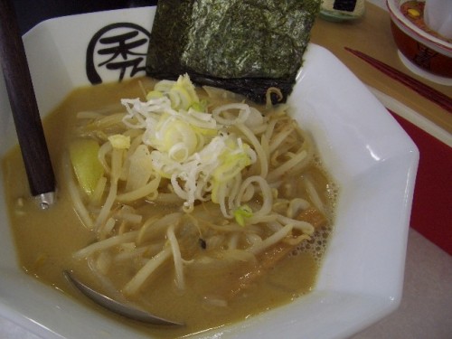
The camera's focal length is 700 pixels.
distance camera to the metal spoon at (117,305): 12.9 in.
